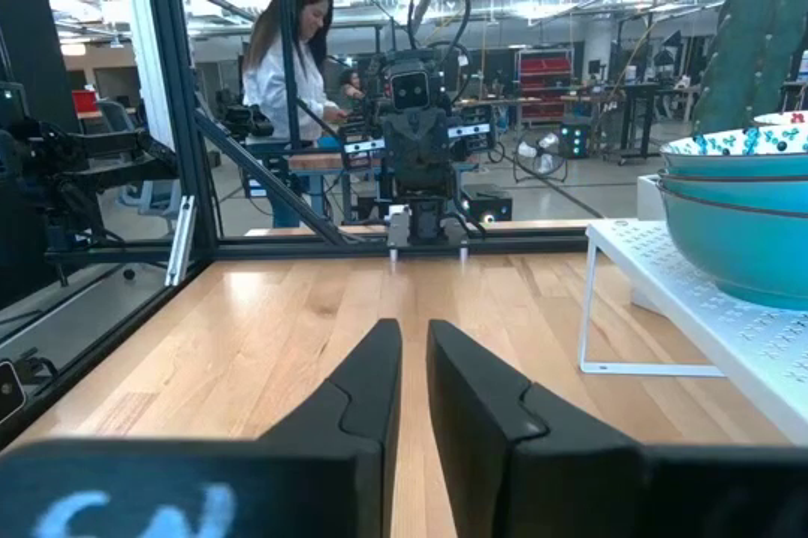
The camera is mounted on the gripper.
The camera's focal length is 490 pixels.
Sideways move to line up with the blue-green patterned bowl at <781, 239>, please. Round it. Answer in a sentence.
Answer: To line the gripper up with the blue-green patterned bowl at <781, 239>, it needs to move 7 in to the right.
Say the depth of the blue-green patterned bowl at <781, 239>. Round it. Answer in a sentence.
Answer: Measured from the camera, the blue-green patterned bowl at <781, 239> is 8 in away.
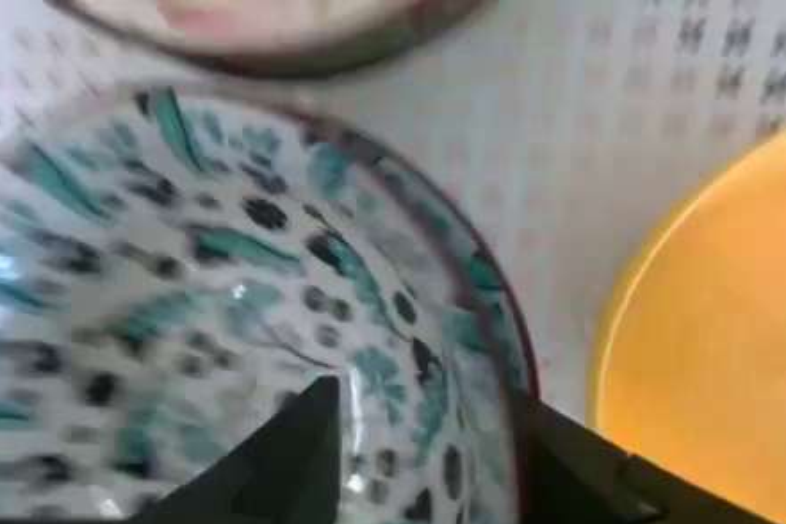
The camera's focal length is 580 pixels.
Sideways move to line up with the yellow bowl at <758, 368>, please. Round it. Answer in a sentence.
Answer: To line the gripper up with the yellow bowl, it needs to move 4 in to the right.
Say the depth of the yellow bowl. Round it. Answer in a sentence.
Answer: Measured from the camera, the yellow bowl is 6 in away.
